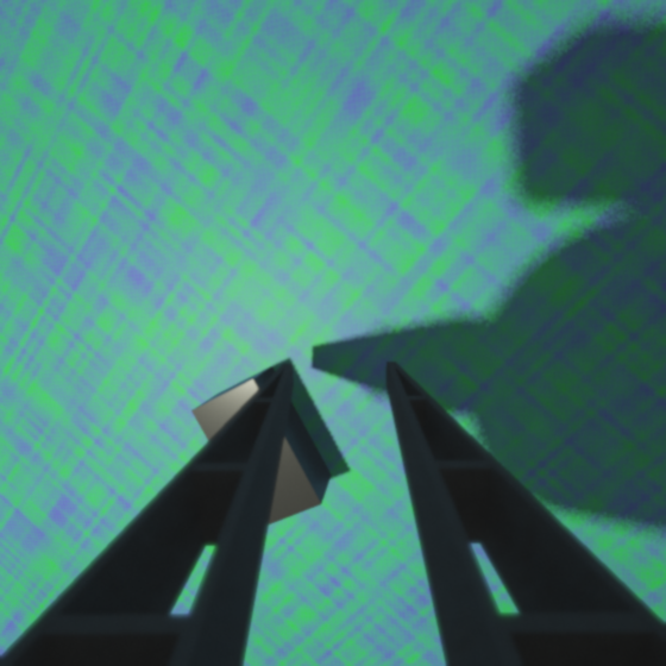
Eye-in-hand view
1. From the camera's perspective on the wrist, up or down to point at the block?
Down
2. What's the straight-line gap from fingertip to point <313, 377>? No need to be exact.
17 millimetres
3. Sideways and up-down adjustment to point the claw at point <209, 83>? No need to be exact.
44 millimetres to the left / 89 millimetres up
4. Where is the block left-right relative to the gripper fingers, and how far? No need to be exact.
13 millimetres to the left
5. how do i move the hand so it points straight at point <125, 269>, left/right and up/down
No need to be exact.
81 millimetres to the left / 28 millimetres up
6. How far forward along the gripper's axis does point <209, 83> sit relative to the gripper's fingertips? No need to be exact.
37 millimetres
